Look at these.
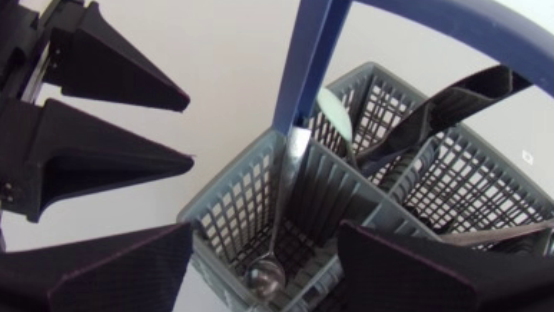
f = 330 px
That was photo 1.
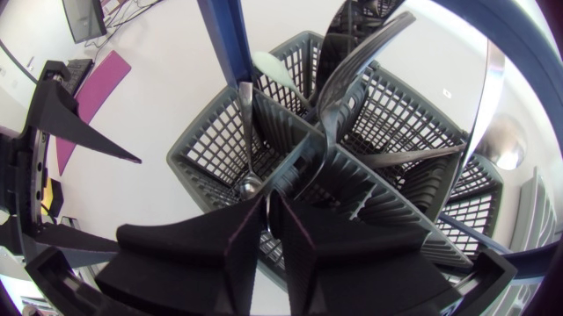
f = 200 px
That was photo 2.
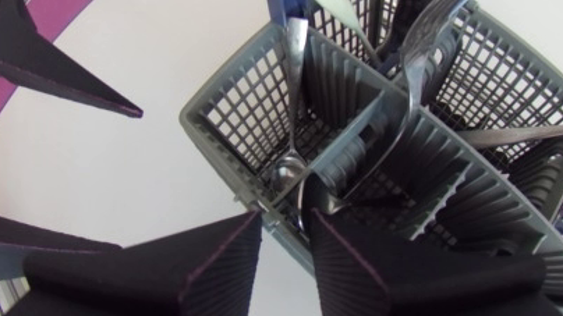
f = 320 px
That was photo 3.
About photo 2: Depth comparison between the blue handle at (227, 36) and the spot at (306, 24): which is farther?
the spot at (306, 24)
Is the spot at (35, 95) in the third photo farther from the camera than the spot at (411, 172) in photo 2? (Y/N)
Y
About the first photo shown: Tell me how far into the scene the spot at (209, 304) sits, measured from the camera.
21.8 cm
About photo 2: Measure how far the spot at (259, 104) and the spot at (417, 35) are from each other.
41.0 cm
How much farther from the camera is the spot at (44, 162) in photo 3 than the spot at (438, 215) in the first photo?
8.1 cm
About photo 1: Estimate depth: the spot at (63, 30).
13.0 cm
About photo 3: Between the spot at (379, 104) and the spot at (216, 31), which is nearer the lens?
the spot at (379, 104)
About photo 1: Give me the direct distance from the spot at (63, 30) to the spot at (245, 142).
19.2 cm
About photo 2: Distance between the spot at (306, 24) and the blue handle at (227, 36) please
31.0 cm
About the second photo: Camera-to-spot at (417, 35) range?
29.2 cm
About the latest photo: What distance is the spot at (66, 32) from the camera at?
36.6 cm
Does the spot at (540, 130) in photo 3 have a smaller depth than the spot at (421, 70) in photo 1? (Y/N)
Y
